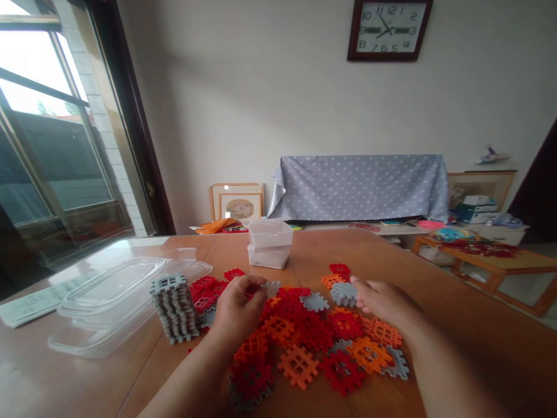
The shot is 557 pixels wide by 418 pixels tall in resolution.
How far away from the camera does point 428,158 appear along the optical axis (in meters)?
1.534

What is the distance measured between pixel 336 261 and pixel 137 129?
157.5 centimetres

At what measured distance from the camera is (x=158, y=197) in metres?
1.461

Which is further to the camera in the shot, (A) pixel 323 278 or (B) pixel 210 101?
(B) pixel 210 101

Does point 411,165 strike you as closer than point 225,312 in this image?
No

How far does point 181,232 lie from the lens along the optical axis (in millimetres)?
1681

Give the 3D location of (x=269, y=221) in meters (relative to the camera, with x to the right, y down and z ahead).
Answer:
(-0.026, 0.046, 0.506)

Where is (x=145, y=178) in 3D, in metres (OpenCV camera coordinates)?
(-0.974, -0.295, 1.331)

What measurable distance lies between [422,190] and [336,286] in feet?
5.527

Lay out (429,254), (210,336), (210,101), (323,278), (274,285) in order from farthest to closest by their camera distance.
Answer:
(429,254)
(210,101)
(323,278)
(274,285)
(210,336)

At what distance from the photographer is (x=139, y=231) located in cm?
158.0

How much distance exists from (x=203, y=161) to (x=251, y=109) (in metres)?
0.653

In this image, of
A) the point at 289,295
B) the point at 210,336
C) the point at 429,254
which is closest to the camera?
the point at 210,336

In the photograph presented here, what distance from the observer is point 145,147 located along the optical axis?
128.5cm

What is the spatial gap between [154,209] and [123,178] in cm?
38.9

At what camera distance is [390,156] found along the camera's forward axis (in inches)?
60.50

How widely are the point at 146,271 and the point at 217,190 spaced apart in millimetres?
1388

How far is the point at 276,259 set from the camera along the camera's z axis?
56.3 cm

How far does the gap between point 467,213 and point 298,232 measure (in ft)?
6.470

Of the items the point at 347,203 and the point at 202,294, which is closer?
the point at 202,294

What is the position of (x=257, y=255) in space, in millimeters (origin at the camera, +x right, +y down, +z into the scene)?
(-66, 196, 574)

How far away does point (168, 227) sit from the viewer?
5.247 feet

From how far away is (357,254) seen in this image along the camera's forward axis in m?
0.676
